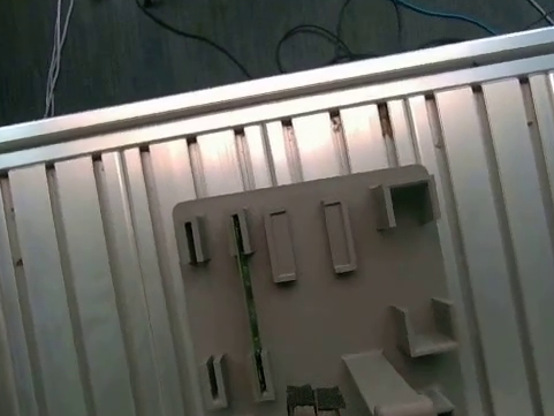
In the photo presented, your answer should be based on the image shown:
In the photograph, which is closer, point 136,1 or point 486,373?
point 486,373

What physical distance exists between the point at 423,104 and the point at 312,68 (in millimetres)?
891

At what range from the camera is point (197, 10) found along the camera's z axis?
1.243 m

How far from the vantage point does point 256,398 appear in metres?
0.329

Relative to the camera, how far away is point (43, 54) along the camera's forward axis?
124.3cm

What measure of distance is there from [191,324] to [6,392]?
0.536ft

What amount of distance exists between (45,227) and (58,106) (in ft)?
3.215

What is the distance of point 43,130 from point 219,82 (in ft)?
2.911

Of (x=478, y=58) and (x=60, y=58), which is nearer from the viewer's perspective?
(x=478, y=58)

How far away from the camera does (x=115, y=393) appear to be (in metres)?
0.362

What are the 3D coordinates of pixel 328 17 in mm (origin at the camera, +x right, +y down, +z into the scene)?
(138, -504, 1233)

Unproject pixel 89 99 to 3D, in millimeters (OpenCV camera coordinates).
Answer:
(-497, -286, 1228)

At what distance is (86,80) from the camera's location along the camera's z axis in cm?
123.3

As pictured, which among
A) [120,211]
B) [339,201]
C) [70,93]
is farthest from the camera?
[70,93]

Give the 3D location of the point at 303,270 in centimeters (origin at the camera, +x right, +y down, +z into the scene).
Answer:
(2.1, 4.9, 36.0)

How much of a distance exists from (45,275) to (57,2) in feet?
3.754

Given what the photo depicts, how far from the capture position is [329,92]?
1.244 ft

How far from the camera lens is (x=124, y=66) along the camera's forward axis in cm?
123.4

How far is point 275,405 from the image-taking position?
1.135 ft

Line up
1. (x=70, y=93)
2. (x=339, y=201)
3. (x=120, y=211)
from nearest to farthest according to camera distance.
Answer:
(x=339, y=201) → (x=120, y=211) → (x=70, y=93)

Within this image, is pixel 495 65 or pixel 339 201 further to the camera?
pixel 495 65

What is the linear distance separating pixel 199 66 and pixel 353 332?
1028 mm

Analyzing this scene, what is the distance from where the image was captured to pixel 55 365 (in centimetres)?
36.5
